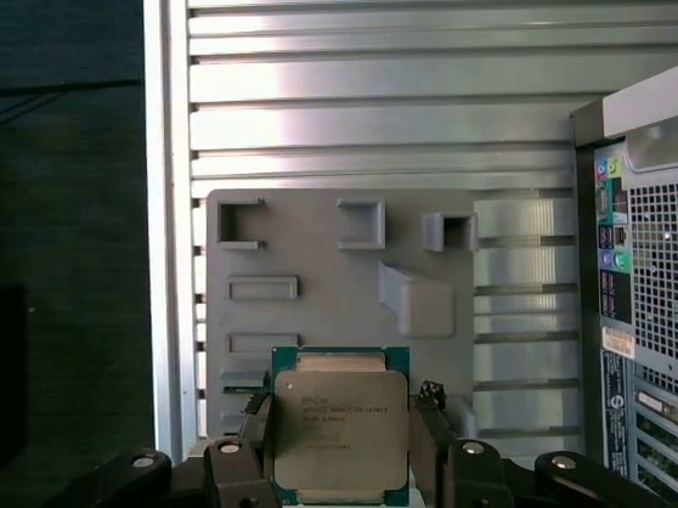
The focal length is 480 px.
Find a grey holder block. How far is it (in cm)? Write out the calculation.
Pixel: (419, 300)
Opposite edges: (416, 275), (416, 337)
Size in pixels = 337 − 275 = 62 px
True size ≈ 3.2 cm
Distance = focal length × true size ÷ size in pixels = 480 × 3.2 ÷ 62 = 24.8 cm
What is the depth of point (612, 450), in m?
0.377
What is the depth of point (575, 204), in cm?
38.0
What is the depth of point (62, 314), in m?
1.227
